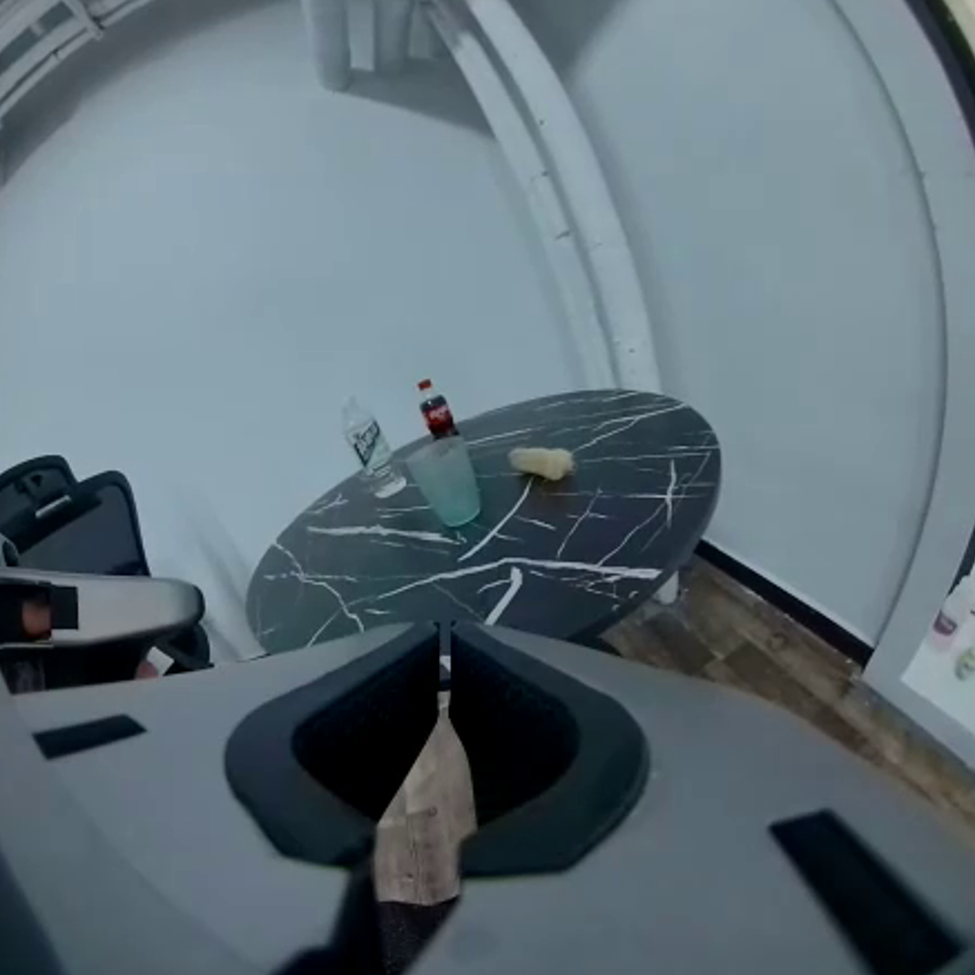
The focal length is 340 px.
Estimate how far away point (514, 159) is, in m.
0.685
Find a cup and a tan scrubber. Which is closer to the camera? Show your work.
Cup: pixel (438, 469), depth ≈ 39.4 cm
Tan scrubber: pixel (538, 460), depth ≈ 44.3 cm
Comparison: 39.4 < 44.3
Answer: cup
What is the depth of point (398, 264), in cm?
98.8
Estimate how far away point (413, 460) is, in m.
0.418
